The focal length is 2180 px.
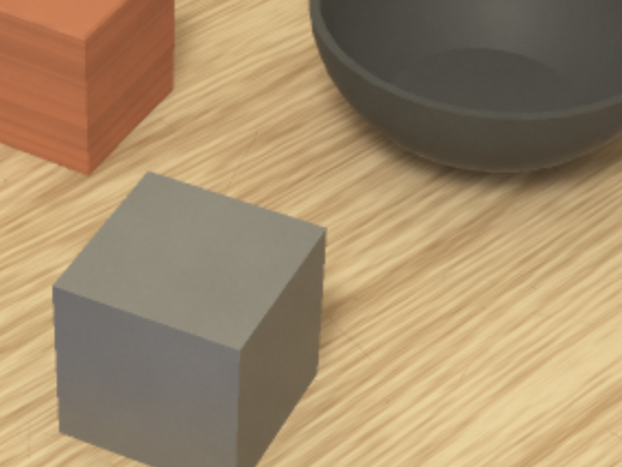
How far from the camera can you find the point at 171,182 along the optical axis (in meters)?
0.55

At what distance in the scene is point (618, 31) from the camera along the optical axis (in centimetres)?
66.0

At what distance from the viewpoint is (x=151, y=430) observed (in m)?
0.53

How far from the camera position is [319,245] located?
21.06 inches

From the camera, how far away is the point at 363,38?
660mm

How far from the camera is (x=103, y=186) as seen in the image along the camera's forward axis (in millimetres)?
623

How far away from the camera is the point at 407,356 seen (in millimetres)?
574
